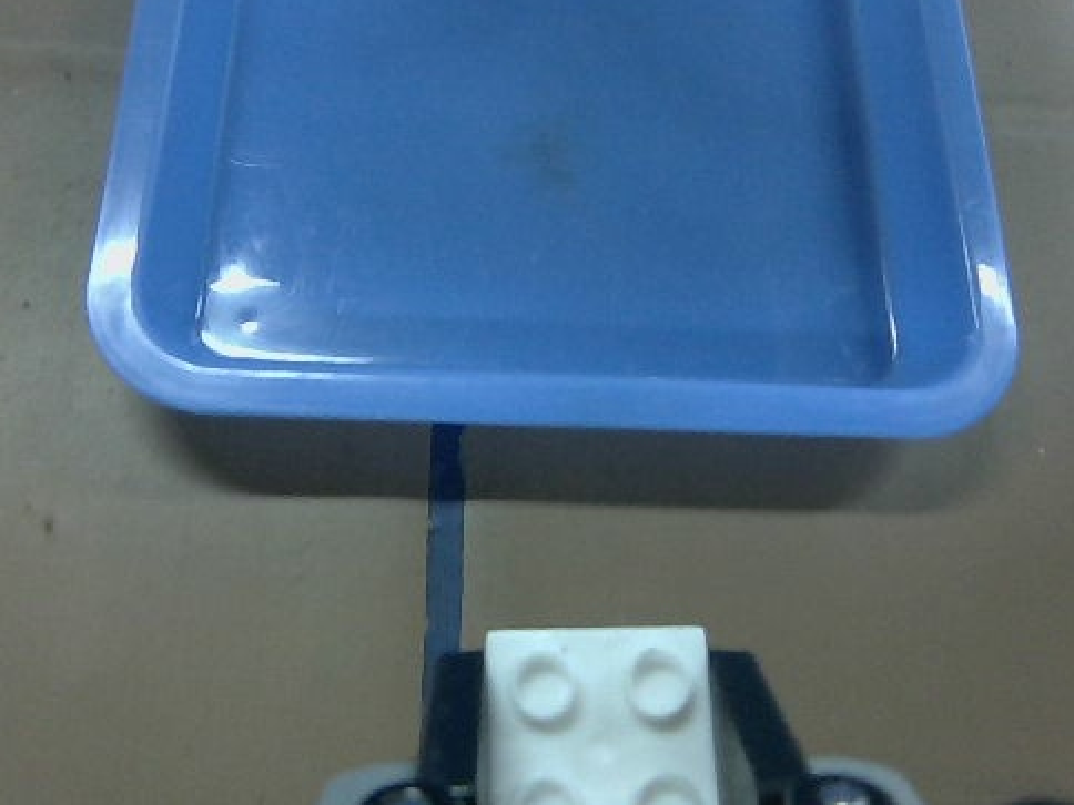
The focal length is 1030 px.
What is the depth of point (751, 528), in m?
0.302
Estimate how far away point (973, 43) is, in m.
0.379
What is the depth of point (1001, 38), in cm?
38.2
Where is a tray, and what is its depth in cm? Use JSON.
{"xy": [660, 178], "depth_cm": 34.3}
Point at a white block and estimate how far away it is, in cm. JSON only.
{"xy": [595, 721], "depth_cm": 14.4}
